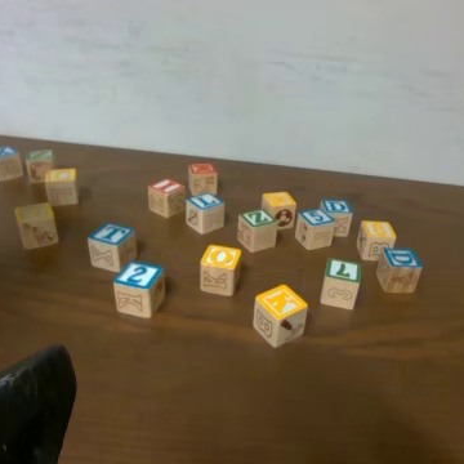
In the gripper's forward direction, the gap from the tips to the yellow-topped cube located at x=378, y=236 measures 12 inches.
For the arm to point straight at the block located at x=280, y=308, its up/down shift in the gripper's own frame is 4 inches down.
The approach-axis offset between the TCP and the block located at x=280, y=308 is 7 inches.
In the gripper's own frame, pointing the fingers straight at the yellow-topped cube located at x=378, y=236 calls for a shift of 4 inches to the right and 4 inches down.
